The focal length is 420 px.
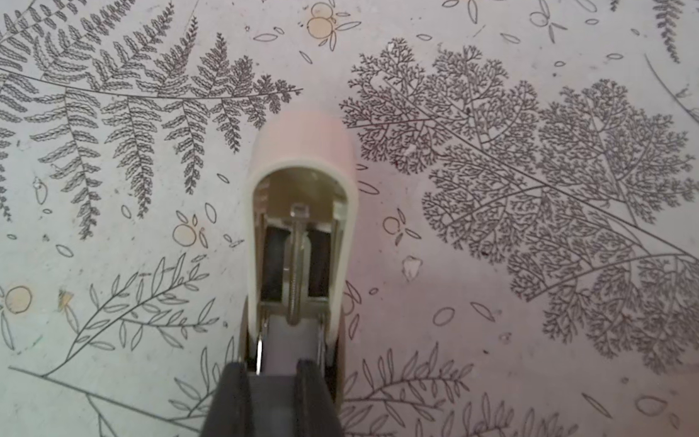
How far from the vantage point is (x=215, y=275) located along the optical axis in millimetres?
137

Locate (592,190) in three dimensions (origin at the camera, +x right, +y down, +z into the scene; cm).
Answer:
(8.0, -1.1, 16.1)

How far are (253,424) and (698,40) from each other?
205 mm

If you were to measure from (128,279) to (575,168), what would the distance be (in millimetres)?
156

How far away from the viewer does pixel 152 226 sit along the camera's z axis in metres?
0.137

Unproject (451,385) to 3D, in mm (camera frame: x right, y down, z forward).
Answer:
(28, 44, 141)

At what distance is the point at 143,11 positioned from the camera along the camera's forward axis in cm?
15.2

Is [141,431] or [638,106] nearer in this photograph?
[141,431]

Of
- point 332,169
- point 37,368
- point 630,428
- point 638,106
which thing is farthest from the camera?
point 638,106

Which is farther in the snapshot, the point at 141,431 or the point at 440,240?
the point at 440,240

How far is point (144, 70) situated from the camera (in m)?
0.147

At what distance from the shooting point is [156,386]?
5.04 inches

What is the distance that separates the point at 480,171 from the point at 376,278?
0.051 m

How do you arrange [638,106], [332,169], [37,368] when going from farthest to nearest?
1. [638,106]
2. [37,368]
3. [332,169]

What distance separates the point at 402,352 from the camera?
141 millimetres

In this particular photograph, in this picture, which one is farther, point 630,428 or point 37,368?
point 630,428

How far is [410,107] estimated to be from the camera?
159 millimetres

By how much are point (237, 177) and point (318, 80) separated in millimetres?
47

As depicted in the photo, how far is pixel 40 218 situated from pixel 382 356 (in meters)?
0.120

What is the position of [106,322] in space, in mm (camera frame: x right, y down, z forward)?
(-77, 31, 129)

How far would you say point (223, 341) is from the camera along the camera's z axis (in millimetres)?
133

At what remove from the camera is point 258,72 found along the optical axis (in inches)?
6.05
